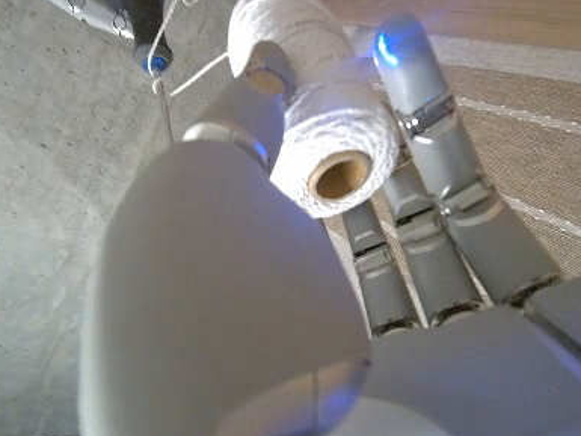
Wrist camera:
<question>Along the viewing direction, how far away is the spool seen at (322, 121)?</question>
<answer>0.117 m</answer>
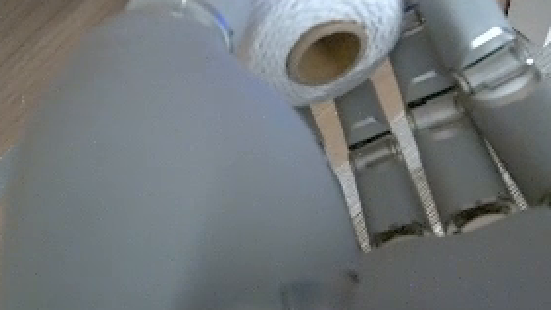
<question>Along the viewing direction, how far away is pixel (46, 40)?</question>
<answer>0.181 m</answer>
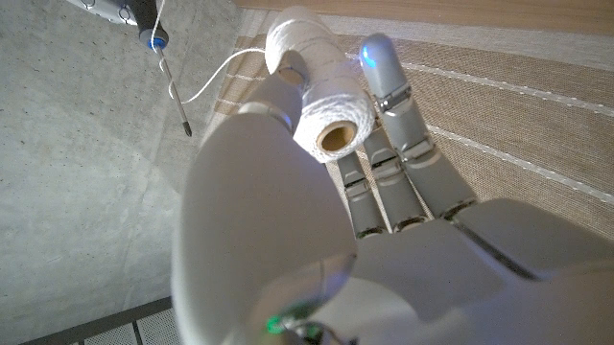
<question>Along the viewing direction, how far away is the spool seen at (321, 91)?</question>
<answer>0.117 m</answer>
